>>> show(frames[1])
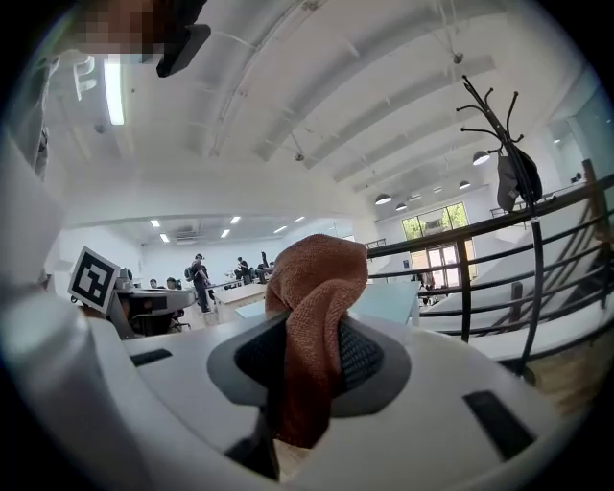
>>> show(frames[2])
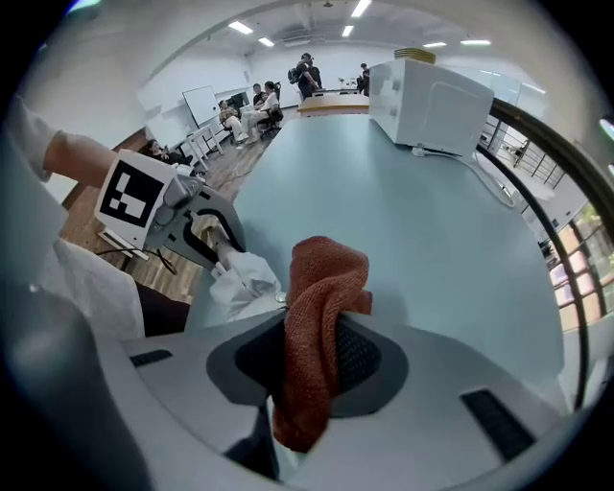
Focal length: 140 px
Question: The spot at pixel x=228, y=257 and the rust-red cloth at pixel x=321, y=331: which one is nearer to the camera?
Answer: rust-red cloth at pixel x=321, y=331

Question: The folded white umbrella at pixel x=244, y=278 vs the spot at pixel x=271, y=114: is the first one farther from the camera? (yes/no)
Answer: No.

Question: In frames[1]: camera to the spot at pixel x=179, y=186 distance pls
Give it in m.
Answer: 2.05

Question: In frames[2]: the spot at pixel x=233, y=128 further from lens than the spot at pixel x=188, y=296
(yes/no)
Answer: Yes.

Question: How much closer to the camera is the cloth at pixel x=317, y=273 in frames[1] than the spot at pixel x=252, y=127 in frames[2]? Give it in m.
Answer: 2.75

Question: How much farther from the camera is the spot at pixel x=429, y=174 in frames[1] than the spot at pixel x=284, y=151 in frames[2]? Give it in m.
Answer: 3.86

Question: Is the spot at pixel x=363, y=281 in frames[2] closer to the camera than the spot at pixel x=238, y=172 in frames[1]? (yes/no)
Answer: Yes.

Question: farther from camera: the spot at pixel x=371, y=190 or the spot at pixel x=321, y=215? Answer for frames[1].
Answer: spot at pixel x=371, y=190

